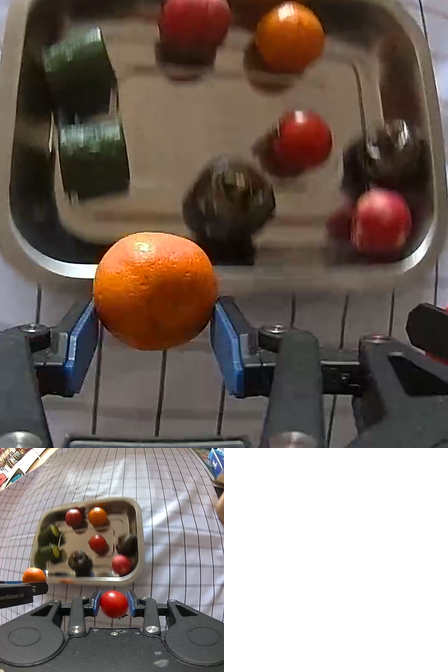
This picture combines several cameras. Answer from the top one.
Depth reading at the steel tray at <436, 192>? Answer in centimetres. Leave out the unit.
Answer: 24.2
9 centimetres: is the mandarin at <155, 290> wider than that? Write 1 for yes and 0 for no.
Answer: 0
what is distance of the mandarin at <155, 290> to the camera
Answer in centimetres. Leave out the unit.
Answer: 13.9
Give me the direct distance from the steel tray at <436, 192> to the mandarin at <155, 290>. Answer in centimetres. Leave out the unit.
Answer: 19.9
